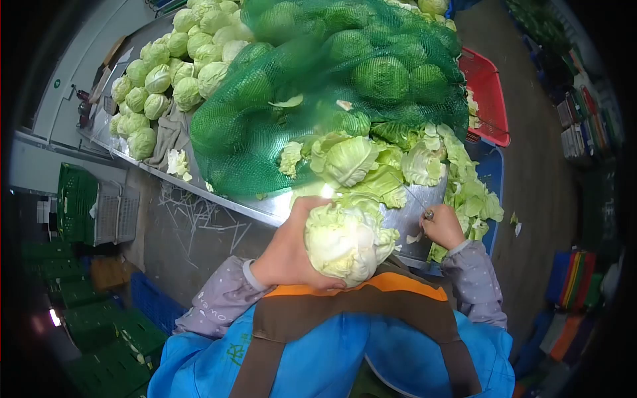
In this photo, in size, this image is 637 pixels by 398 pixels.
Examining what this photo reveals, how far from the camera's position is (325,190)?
1.664 ft

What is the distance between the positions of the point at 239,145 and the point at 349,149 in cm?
24.6

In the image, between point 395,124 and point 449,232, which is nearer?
point 449,232

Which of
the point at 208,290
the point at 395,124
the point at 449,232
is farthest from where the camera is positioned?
the point at 395,124

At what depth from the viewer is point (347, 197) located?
0.492m

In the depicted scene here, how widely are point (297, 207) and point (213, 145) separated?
0.305 metres

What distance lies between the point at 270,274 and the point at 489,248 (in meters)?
0.905

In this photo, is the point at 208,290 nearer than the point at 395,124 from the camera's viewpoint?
Yes

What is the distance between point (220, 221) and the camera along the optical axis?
1398 mm

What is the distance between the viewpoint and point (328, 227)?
0.237 metres

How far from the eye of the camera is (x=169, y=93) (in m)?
0.577

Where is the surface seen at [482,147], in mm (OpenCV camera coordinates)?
(808, -233, 757)

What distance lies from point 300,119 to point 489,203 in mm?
839

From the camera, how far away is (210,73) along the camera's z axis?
0.453 m

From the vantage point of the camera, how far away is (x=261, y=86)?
1.502 feet

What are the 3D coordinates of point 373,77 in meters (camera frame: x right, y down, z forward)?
(0.124, -0.274, 0.408)

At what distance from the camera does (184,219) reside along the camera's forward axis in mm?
1427

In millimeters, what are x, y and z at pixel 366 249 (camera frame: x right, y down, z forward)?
(54, 64, 228)

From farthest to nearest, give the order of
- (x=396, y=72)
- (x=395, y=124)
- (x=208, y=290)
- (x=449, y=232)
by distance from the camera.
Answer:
(x=395, y=124), (x=396, y=72), (x=449, y=232), (x=208, y=290)

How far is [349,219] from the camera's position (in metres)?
0.239

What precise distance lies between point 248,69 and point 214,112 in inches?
6.83

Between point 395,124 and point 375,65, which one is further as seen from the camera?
point 395,124

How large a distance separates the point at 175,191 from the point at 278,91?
1545 millimetres
